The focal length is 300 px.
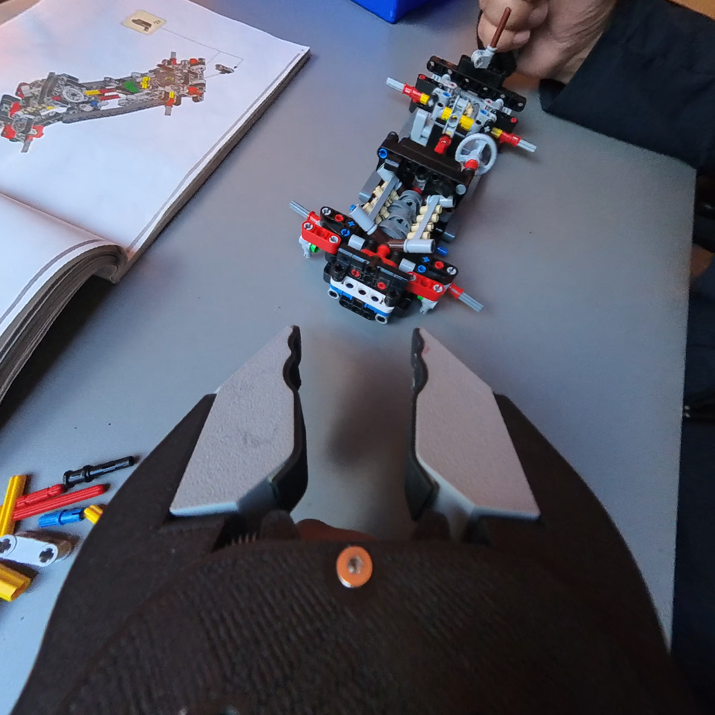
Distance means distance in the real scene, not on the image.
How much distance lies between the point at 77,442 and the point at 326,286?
14.6cm

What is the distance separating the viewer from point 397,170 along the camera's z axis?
180 mm

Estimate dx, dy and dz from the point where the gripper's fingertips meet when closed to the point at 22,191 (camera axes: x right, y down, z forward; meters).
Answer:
(-0.195, -0.081, 0.023)

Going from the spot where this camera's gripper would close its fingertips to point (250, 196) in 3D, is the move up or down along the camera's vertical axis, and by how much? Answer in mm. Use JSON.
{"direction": "up", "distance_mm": 95}

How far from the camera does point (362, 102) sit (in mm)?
258

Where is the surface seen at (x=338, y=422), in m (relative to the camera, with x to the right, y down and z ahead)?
(-0.010, 0.035, 0.158)

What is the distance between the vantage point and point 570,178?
26.2 cm

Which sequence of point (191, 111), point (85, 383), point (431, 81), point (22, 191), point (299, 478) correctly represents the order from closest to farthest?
point (299, 478) → point (85, 383) → point (22, 191) → point (191, 111) → point (431, 81)

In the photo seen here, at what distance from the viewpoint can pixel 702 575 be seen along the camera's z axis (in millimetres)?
149

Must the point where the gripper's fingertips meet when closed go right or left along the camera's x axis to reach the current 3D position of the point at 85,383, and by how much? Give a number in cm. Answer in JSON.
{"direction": "left", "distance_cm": 13.3}

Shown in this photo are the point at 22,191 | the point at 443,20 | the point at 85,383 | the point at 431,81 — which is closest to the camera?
the point at 85,383

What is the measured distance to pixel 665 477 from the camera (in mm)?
173

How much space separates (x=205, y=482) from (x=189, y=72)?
0.317 metres

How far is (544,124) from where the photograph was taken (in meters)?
0.287

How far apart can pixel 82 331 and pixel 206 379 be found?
0.069 meters

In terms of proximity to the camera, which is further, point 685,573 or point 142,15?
point 142,15

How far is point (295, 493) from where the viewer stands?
7.5cm

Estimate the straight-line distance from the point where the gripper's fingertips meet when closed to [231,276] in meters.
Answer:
0.087

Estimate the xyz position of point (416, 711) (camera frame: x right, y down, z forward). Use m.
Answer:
(0.007, 0.043, 0.037)

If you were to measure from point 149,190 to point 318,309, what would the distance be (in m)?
0.132

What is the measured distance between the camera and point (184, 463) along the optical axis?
71 millimetres

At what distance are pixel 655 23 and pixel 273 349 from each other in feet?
1.324

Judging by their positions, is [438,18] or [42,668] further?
[438,18]

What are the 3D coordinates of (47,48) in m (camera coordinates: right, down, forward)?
(-0.227, -0.226, 0.220)

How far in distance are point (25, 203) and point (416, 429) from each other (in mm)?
251

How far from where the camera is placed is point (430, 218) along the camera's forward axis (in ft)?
0.571

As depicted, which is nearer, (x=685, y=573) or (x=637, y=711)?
(x=637, y=711)
